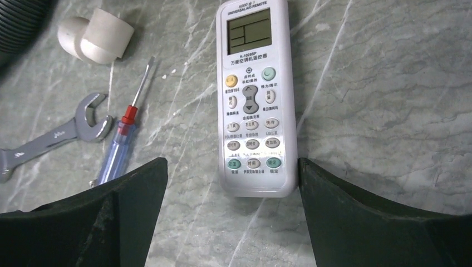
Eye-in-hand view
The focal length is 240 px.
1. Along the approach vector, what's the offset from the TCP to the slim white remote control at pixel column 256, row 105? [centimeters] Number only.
2.5
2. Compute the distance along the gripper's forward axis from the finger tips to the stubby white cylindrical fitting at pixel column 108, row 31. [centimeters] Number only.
11.6
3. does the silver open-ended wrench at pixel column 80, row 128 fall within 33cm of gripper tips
yep
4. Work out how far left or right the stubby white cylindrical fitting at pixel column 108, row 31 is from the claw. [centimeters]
left by 10.8
